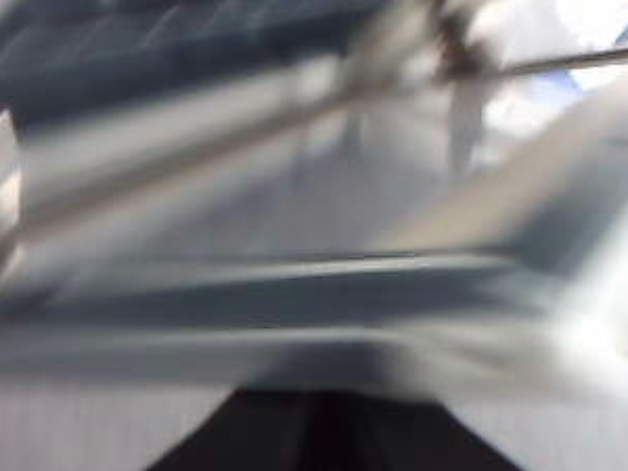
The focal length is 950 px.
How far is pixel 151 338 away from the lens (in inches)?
5.68

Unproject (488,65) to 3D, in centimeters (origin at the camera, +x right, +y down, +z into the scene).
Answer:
(7.7, -7.5, 41.2)

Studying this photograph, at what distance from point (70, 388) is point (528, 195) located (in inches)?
6.86

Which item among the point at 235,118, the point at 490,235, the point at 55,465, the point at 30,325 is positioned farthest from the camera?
the point at 235,118

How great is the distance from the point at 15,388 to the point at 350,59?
21.8 cm

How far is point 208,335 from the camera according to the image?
12.7 cm

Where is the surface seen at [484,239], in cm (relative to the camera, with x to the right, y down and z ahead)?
(2.5, 0.1, 13.8)

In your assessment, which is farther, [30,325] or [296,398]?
[30,325]

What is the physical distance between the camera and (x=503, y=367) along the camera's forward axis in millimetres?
106

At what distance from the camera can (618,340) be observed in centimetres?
11.9

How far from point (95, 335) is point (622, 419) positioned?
425mm

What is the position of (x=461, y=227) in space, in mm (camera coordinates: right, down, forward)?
(23, -1, 146)

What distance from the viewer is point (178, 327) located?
0.136m

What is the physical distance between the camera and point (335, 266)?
13.2 centimetres

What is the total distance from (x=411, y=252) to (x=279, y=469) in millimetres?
51

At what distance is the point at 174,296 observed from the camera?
0.146 m

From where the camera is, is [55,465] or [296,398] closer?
[296,398]

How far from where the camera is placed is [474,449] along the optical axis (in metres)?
0.093

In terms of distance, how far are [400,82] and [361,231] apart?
0.070 metres

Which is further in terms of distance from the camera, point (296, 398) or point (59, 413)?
point (59, 413)

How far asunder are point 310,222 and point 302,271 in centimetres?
27.3

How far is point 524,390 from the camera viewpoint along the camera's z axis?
0.352 ft

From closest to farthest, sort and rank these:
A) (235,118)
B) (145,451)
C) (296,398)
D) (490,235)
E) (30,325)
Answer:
(296,398) < (490,235) < (30,325) < (145,451) < (235,118)
